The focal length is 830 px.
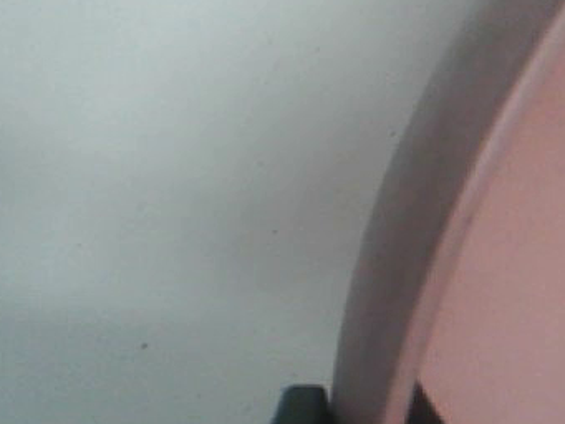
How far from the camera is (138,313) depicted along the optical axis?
198 millimetres

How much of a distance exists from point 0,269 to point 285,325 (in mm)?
73

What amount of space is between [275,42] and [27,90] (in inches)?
2.16

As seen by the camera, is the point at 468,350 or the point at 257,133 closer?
the point at 468,350

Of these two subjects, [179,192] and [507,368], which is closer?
[507,368]

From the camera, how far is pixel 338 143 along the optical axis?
0.205m

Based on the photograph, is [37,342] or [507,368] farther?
[37,342]

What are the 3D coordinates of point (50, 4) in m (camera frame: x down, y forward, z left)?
(-0.041, 0.167, 0.045)

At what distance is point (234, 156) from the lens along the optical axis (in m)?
0.195

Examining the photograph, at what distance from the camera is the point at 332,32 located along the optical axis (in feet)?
0.639

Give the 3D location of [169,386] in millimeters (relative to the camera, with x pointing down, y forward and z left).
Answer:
(44, 209, 28)

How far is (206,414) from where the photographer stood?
0.217 metres

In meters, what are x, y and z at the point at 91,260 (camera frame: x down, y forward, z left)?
(0.011, 0.189, 0.043)

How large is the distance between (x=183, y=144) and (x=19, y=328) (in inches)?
2.14

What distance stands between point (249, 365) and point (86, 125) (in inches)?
3.04

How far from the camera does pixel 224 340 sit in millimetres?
211

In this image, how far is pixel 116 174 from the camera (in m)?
0.185

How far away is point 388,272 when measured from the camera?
9.3cm

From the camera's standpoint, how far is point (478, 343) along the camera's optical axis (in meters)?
0.121

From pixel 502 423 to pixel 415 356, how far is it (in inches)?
1.92

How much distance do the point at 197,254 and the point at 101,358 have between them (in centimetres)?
3.3
